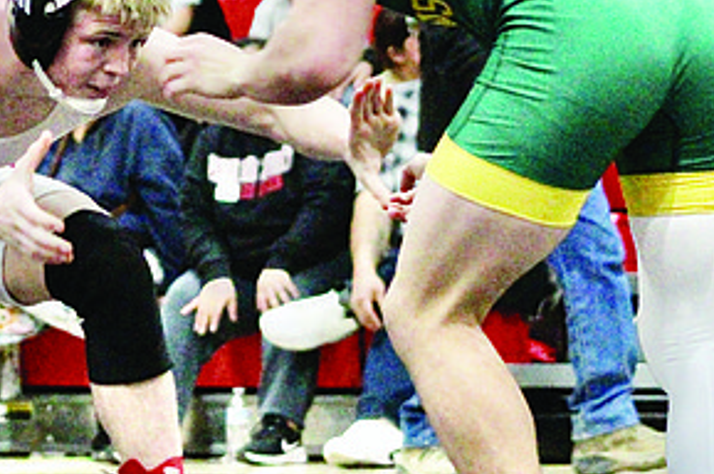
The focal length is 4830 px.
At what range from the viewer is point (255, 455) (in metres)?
14.4

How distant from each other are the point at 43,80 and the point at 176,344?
7.98m

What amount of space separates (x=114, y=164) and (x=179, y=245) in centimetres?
33

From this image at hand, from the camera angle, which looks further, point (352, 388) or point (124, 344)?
point (352, 388)

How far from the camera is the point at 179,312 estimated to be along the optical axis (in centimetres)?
1482

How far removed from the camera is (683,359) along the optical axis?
245 inches

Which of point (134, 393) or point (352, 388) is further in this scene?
point (352, 388)

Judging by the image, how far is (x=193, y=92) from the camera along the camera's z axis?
6830 mm

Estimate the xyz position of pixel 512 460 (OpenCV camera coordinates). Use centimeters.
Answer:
(20, 28, 609)

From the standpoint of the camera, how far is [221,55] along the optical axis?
6725 millimetres

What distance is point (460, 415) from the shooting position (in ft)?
19.9

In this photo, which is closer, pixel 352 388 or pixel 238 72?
pixel 238 72

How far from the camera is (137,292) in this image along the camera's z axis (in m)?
6.93

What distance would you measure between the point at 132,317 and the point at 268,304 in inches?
292

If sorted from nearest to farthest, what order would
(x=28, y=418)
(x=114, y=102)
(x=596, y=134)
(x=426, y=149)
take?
(x=596, y=134)
(x=114, y=102)
(x=426, y=149)
(x=28, y=418)

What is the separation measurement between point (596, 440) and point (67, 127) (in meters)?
5.48

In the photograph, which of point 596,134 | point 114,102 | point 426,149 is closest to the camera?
point 596,134

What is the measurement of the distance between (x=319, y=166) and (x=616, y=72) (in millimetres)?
8536

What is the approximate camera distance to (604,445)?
1253 centimetres

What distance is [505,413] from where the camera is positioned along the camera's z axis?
608cm

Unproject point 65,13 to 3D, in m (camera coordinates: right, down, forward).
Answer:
(-0.40, -0.31, 6.66)

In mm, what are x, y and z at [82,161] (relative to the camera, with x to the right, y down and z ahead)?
(-862, -237, 15169)

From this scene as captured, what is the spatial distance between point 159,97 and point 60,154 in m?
8.38
